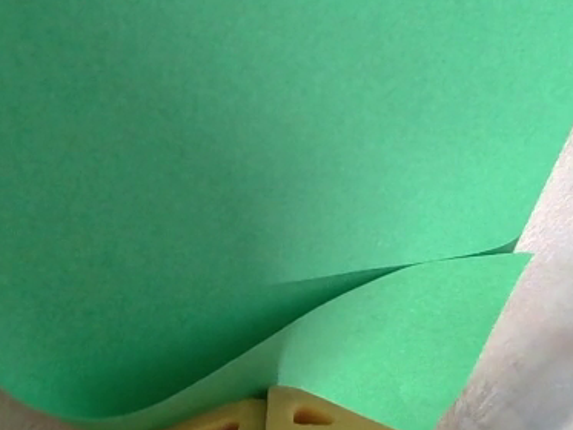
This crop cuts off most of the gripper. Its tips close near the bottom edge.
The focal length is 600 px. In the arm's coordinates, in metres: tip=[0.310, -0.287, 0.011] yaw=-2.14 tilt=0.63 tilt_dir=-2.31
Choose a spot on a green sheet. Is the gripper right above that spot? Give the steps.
Green sheet: pixel (274, 69)
Where the gripper would land: (257, 415)
Error right in the image ≈ 0.000 m
Error up in the image ≈ 0.057 m
Image right, in the arm's axes = (cos(yaw), sin(yaw)) = (cos(-2.14), sin(-2.14)) = (-0.539, -0.842)
Image up, in the arm's axes = (-sin(yaw), cos(yaw)) = (0.842, -0.539)
Move = error right · image right + error up · image up = 0.000 · (-0.539, -0.842) + 0.057 · (0.842, -0.539) = (0.048, -0.031) m
Target = tip + move = (0.310, -0.287) + (0.048, -0.031) = (0.358, -0.318) m
Length of the move = √(0.048² + (-0.031)²) = 0.057 m
Lined up (within 0.02 m)? 0.057 ≥ 0.02, so no
